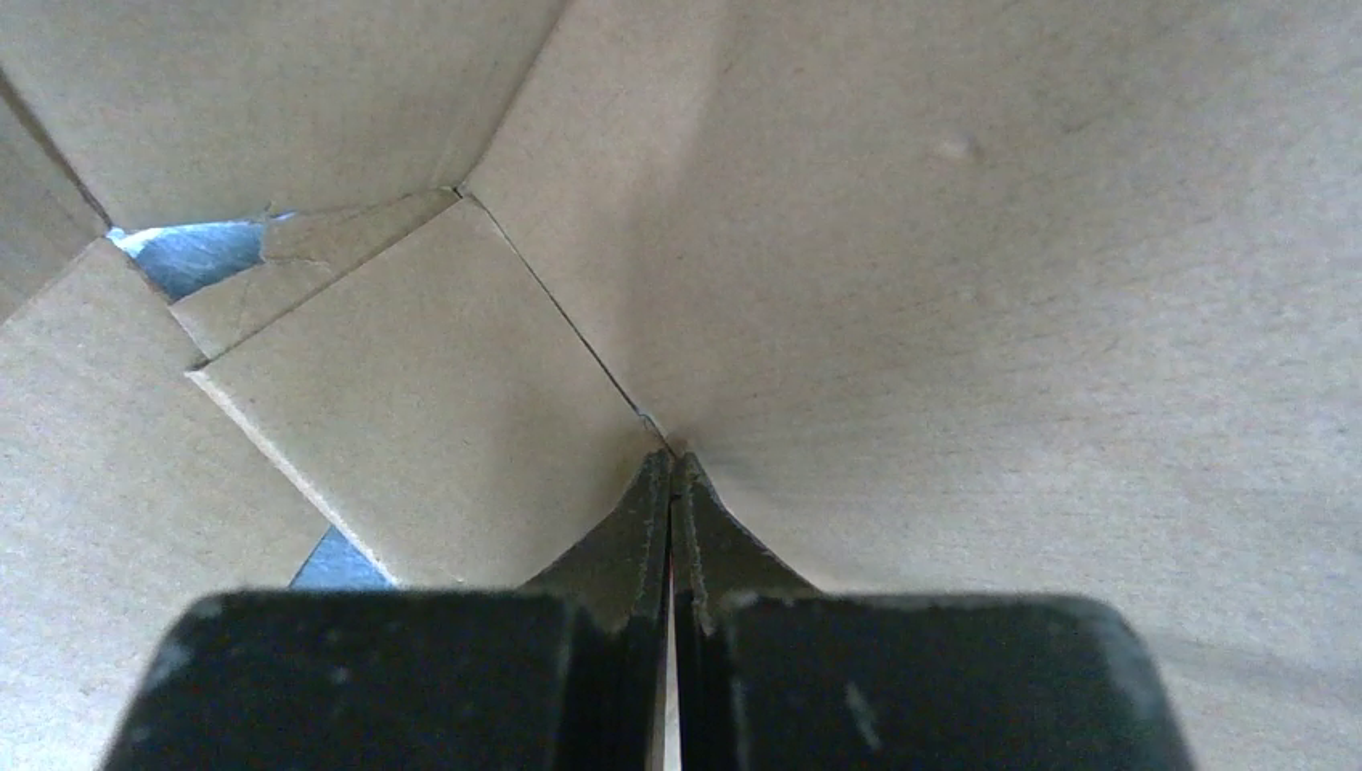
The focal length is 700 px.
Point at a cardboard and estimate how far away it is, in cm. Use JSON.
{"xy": [423, 394], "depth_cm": 13.0}
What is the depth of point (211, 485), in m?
0.12
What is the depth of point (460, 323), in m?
0.14
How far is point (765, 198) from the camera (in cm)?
10.5
